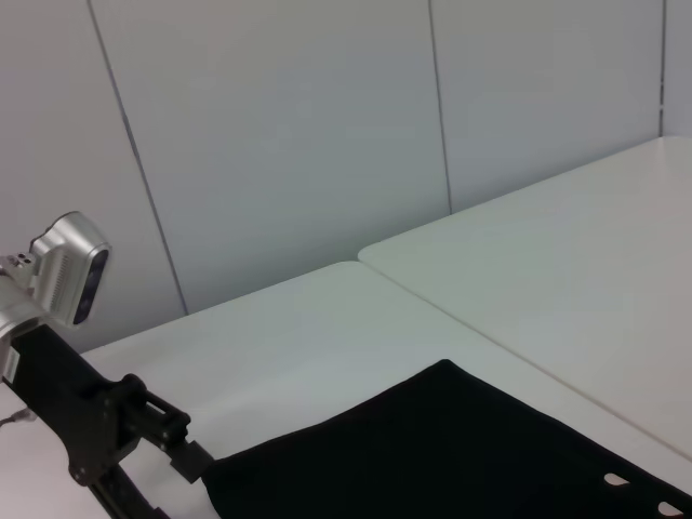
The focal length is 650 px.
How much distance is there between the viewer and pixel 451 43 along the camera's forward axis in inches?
32.51

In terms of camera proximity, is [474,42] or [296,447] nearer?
[296,447]

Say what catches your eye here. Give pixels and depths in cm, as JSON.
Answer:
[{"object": "panelled wall", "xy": [324, 131], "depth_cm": 80.6}]

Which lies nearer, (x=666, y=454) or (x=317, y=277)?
(x=666, y=454)

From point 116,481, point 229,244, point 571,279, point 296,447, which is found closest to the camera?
point 116,481

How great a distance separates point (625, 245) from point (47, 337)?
0.58m

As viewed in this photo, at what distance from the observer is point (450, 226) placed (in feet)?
2.81

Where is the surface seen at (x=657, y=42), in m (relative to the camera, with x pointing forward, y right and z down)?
(0.947, 0.437, -0.314)

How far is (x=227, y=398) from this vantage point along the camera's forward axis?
0.58m

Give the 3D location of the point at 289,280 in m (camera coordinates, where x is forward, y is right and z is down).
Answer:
(0.792, -0.077, 0.023)

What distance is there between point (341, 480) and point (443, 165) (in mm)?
530

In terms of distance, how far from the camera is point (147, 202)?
75.8cm

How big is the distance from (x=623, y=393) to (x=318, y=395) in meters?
0.24

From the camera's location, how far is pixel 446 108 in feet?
2.81

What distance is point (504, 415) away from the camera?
49.7 cm

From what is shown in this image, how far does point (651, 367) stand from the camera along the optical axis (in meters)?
0.52

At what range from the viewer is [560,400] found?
0.51 meters

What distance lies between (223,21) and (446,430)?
19.46 inches
